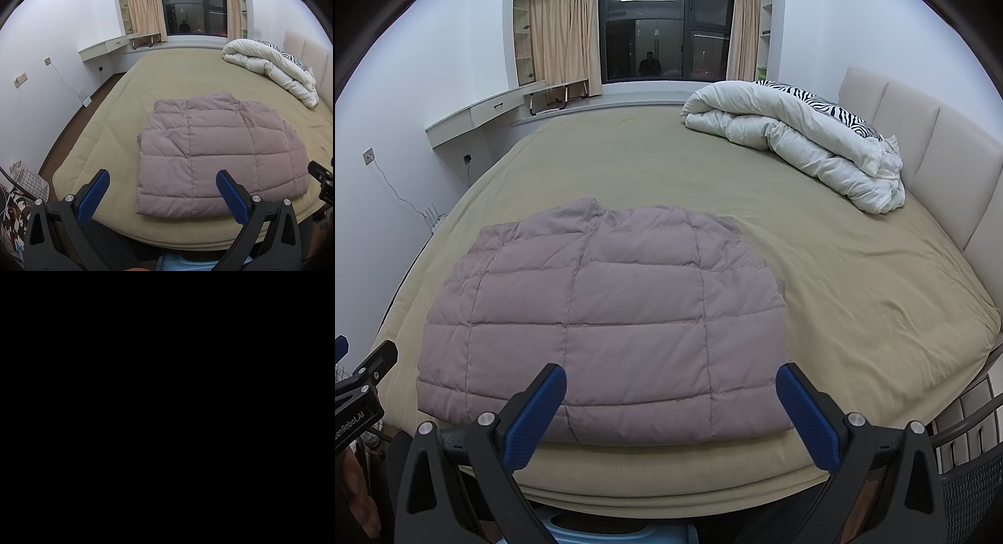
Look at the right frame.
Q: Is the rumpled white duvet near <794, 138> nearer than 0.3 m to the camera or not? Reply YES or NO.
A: NO
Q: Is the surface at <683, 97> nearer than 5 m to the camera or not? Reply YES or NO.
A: YES
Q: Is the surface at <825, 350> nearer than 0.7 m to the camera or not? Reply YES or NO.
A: YES
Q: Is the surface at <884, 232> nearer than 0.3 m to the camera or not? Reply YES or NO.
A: NO
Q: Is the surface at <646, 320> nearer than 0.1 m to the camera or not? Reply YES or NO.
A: NO
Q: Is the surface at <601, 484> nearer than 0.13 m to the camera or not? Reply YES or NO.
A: NO
